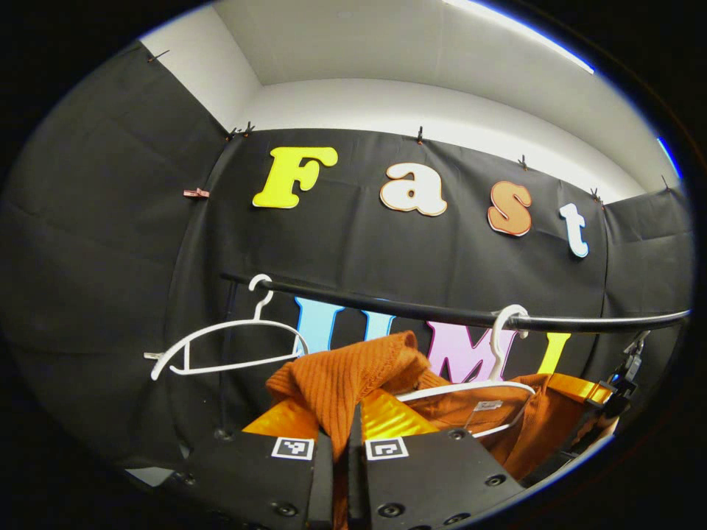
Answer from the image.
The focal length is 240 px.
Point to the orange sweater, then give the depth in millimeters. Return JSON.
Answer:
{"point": [349, 372], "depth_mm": 104}
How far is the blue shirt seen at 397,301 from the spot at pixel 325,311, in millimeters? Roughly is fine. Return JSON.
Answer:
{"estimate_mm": null}
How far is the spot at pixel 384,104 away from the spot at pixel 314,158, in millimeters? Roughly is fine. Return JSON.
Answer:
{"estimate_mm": 933}
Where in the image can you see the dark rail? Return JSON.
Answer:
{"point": [387, 305]}
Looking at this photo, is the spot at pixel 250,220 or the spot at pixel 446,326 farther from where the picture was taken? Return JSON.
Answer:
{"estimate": "spot at pixel 250,220"}
